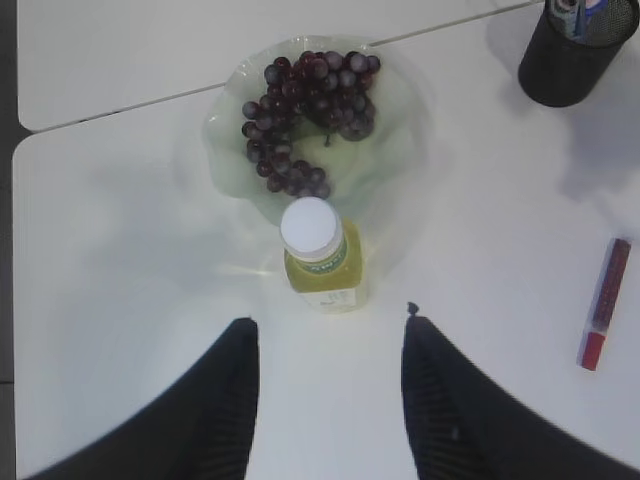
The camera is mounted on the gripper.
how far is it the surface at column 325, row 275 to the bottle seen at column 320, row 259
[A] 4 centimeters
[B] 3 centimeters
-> [A] 4 centimeters
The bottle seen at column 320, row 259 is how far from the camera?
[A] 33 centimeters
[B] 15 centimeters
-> [A] 33 centimeters
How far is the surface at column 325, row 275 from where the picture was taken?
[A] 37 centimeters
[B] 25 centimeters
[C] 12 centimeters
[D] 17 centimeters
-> [A] 37 centimeters
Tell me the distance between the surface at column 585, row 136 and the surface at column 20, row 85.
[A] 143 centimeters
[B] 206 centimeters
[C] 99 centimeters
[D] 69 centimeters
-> [D] 69 centimeters
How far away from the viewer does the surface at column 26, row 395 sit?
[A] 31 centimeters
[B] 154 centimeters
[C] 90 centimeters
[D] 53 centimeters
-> [D] 53 centimeters
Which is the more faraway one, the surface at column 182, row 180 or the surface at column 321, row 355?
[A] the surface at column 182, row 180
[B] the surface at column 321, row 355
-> [A] the surface at column 182, row 180
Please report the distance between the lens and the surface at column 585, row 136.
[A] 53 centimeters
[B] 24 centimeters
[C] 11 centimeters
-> [A] 53 centimeters
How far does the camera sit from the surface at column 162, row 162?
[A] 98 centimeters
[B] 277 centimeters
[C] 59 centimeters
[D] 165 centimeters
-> [C] 59 centimeters
